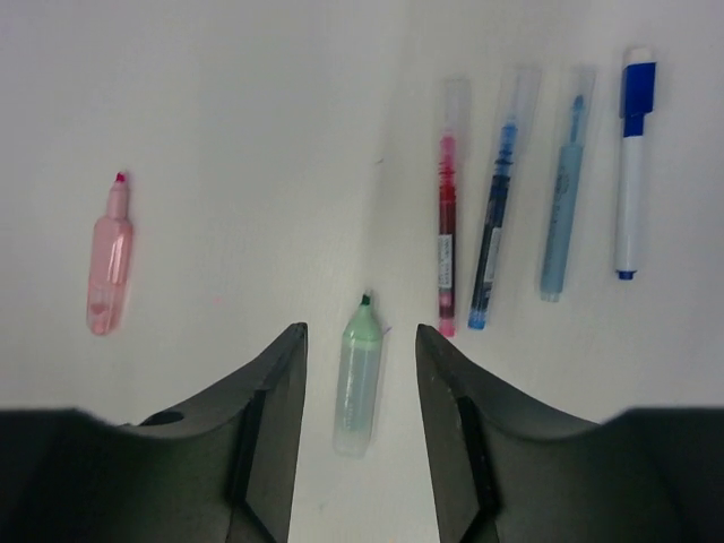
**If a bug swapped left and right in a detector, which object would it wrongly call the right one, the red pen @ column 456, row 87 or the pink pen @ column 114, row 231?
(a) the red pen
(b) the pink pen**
(b) the pink pen

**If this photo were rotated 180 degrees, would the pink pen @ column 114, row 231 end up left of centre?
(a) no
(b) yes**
(a) no

